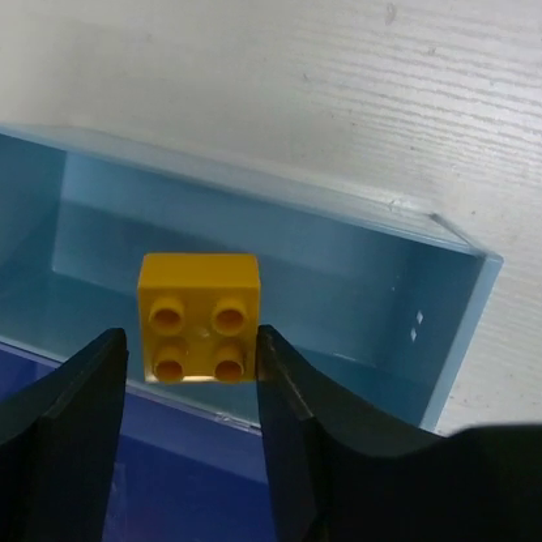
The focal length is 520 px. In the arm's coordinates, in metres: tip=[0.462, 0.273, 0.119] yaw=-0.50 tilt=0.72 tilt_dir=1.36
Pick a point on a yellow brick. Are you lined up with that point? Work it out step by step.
Yellow brick: pixel (199, 298)
Spot straight below the gripper: (190, 336)
Offset right in the image ≈ 0.005 m
Offset up in the image ≈ 0.013 m
Image right, in the arm's axes = (cos(yaw), sin(yaw)) = (cos(-0.50), sin(-0.50)) = (0.878, -0.479)
Image up, in the arm's axes = (-sin(yaw), cos(yaw)) = (0.479, 0.878)
Move = offset right * image right + offset up * image up = 0.005 * (0.878, -0.479) + 0.013 * (0.479, 0.878) = (0.011, 0.009) m
Target = tip + move = (0.462, 0.273) + (0.011, 0.009) = (0.473, 0.282) m
Length of the move = sqrt(0.011^2 + 0.009^2) = 0.014 m
Lined up (within 0.02 m)? 0.014 < 0.02, so yes
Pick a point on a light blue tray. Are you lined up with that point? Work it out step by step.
Light blue tray: pixel (379, 291)
Spot straight below the gripper: (190, 336)
Offset right in the image ≈ 0.057 m
Offset up in the image ≈ -0.003 m
Image right, in the arm's axes = (cos(yaw), sin(yaw)) = (cos(-0.50), sin(-0.50)) = (0.878, -0.479)
Image up, in the arm's axes = (-sin(yaw), cos(yaw)) = (0.479, 0.878)
Move = offset right * image right + offset up * image up = 0.057 * (0.878, -0.479) + (-0.003) * (0.479, 0.878) = (0.049, -0.030) m
Target = tip + move = (0.462, 0.273) + (0.049, -0.030) = (0.511, 0.243) m
Length of the move = sqrt(0.049^2 + (-0.030)^2) = 0.057 m
Lined up (within 0.02 m)? 0.057 >= 0.02, so no
